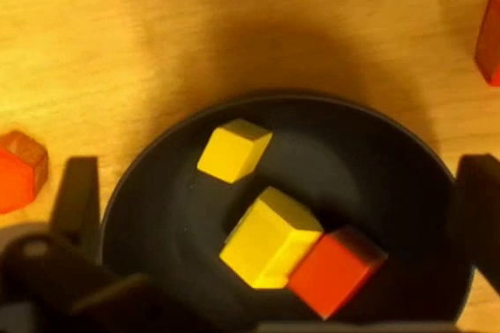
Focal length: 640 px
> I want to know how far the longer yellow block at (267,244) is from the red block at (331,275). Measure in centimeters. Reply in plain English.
The vector from the longer yellow block at (267,244) to the red block at (331,275) has a length of 3 centimeters.
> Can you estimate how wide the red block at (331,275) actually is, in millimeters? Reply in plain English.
The width of the red block at (331,275) is 30 millimeters.
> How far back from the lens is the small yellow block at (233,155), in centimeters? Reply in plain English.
The small yellow block at (233,155) sits 31 centimeters from the camera.
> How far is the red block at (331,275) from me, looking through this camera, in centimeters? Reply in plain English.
The red block at (331,275) sits 32 centimeters from the camera.
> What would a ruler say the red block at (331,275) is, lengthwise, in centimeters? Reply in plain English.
End to end, the red block at (331,275) spans about 5 centimeters.
